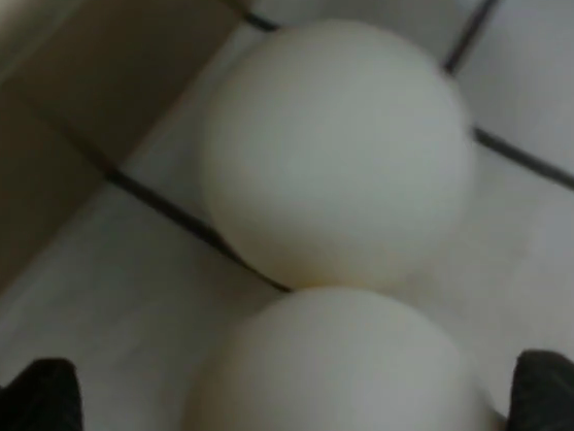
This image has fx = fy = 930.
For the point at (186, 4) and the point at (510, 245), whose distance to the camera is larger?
Out of the point at (186, 4) and the point at (510, 245), the one further from the camera is the point at (510, 245).
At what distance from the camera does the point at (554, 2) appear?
The depth of the point at (554, 2) is 0.167 m.
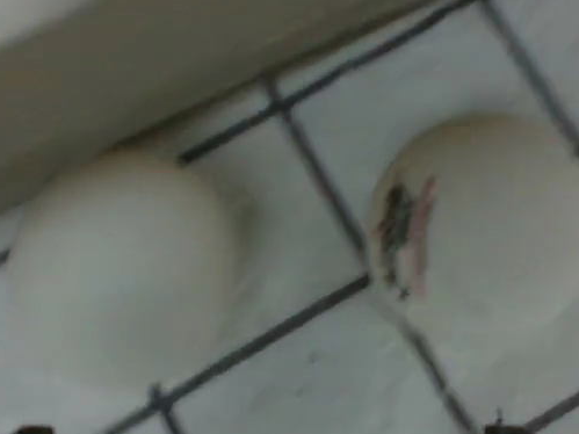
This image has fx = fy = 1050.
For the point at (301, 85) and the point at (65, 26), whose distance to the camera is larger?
Out of the point at (301, 85) and the point at (65, 26), the one further from the camera is the point at (301, 85).
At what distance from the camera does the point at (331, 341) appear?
The depth of the point at (331, 341) is 0.197 m.
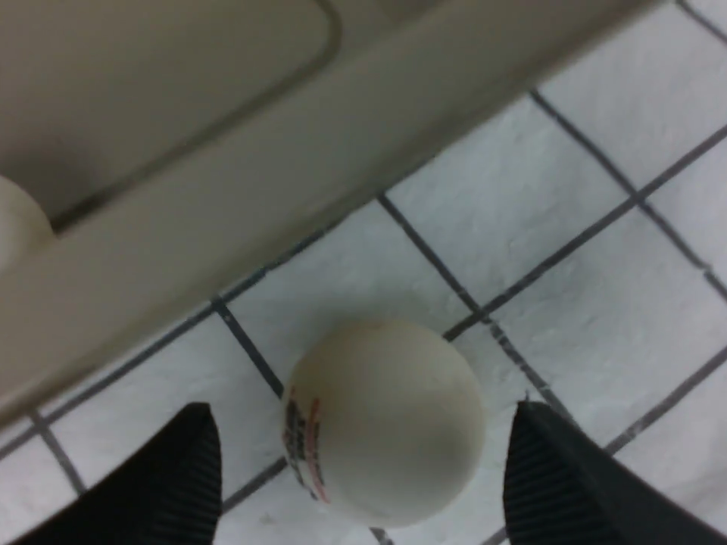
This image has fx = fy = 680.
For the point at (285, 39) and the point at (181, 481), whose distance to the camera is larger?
Out of the point at (285, 39) and the point at (181, 481), the one further from the camera is the point at (285, 39).
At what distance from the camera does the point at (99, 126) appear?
The depth of the point at (99, 126) is 0.174 m.
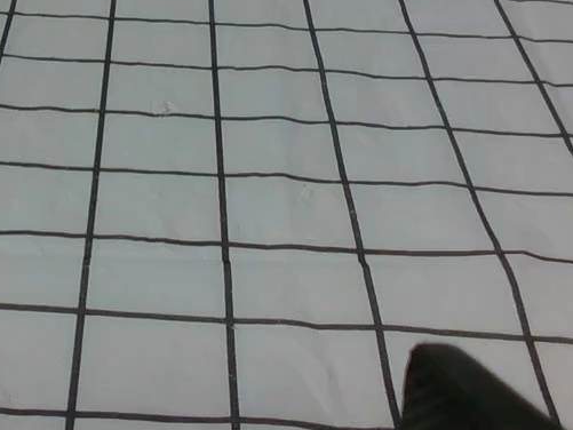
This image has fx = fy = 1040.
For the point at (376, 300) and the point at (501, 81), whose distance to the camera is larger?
Out of the point at (376, 300) and the point at (501, 81), the one further from the camera is the point at (501, 81).
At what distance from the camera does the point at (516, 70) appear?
The depth of the point at (516, 70) is 0.489 m.
